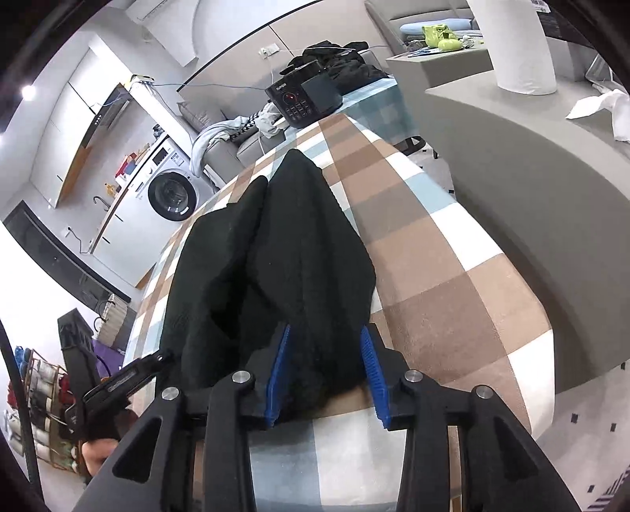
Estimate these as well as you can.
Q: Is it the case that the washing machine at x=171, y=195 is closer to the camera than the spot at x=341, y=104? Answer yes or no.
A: no
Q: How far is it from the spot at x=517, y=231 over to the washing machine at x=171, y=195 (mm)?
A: 2087
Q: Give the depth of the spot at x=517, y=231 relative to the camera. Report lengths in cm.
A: 19.0
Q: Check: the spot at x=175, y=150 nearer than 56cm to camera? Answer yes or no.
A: no
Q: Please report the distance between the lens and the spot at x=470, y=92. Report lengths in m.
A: 0.160
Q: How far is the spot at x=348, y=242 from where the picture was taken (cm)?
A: 18.7
